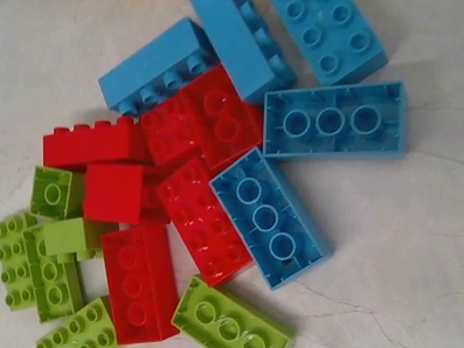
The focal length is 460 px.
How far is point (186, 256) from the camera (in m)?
0.27
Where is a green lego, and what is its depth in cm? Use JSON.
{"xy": [221, 322], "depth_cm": 24.4}
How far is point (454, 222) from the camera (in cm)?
20.8
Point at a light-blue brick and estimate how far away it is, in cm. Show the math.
Position in the image: (179, 54)
Edge pixels: (107, 106), (205, 36)
Size in the image = √((205 - 107)² + (106 - 36)²) = 120 px
Real size ≈ 6.6 cm
Distance = focal length × real size / size in the image = 460 × 6.6 / 120 = 25.3 cm
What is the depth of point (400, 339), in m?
0.22
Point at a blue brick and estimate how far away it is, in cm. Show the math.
Position in the image: (336, 37)
Edge pixels: (295, 40), (354, 2)
Size in the image = √((354 - 295)² + (40 - 2)²) = 70 px
Real size ≈ 3.1 cm
Distance = focal length × real size / size in the image = 460 × 3.1 / 70 = 20.4 cm
